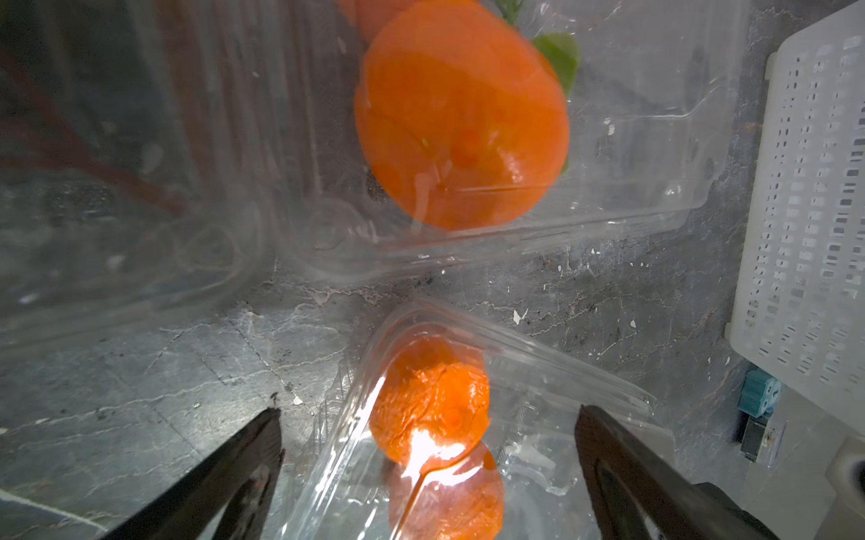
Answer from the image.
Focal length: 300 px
How far should the end effector advance along its axis to be level with the white perforated basket at <788, 313>?
1: 6 in
2: 10 in
1
Tell me whether the white perforated basket at <788, 313> is left or right of the end effector.
1: right
2: left
1
